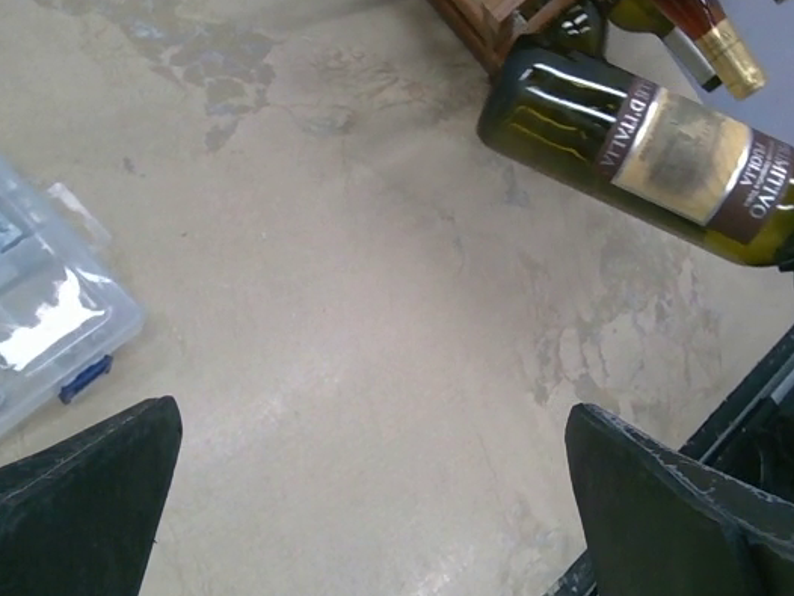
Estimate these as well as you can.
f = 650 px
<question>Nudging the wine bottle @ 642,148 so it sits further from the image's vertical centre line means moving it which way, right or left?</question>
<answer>right</answer>
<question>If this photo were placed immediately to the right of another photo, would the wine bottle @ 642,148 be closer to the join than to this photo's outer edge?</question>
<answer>no</answer>
